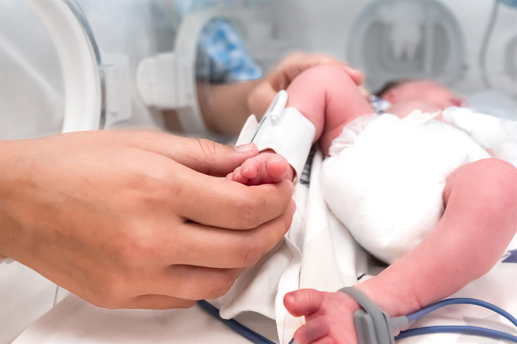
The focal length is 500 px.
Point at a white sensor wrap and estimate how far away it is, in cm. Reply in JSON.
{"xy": [281, 132], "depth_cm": 32.8}
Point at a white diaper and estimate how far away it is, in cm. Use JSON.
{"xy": [393, 179], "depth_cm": 29.8}
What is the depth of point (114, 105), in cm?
46.4
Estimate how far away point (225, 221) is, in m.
0.24
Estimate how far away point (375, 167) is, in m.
0.30
